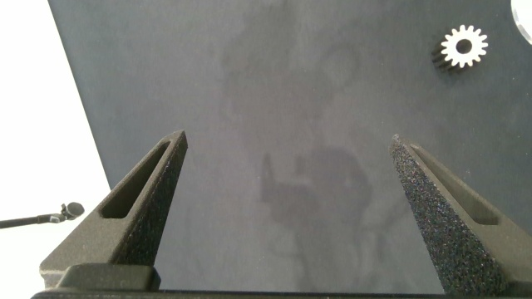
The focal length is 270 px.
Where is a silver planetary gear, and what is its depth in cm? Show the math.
Position in the image: (459, 51)
Endpoints: (445, 37), (476, 61)
Span in the image = sqrt((476 - 445)^2 + (61 - 37)^2) = 39 px
Real span: about 3.8 cm
Depth = focal length * real span / span in the image = 270 * 3.8 / 39 = 26.3 cm
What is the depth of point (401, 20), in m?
0.305
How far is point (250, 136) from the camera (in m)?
0.344
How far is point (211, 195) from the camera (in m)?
0.357
